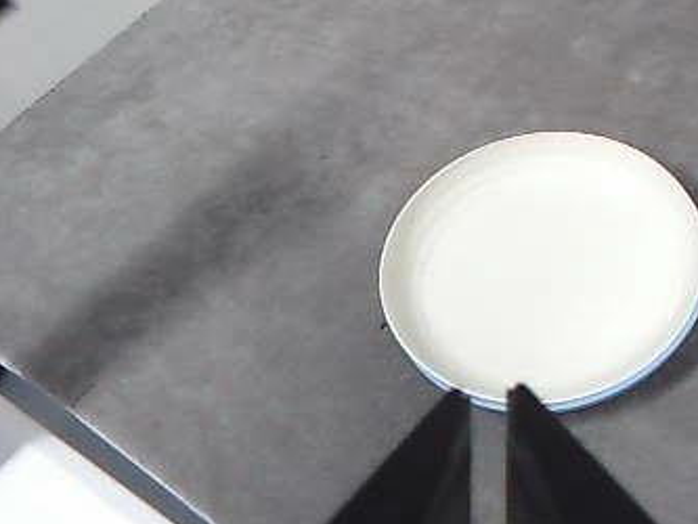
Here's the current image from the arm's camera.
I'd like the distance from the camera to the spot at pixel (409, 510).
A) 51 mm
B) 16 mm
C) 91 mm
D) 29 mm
C
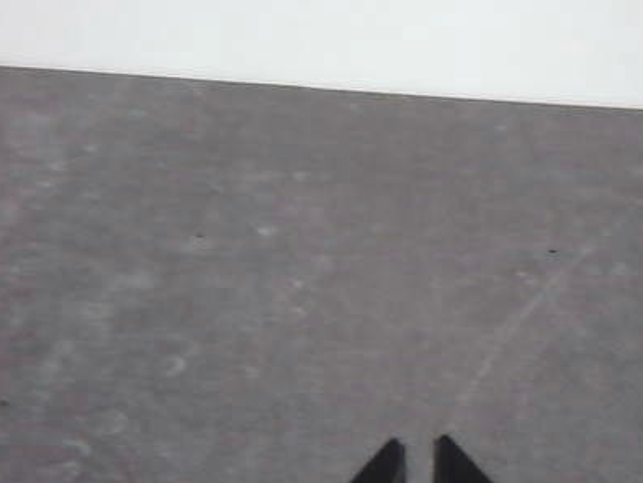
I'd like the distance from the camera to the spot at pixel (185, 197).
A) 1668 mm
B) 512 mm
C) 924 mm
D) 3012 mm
B
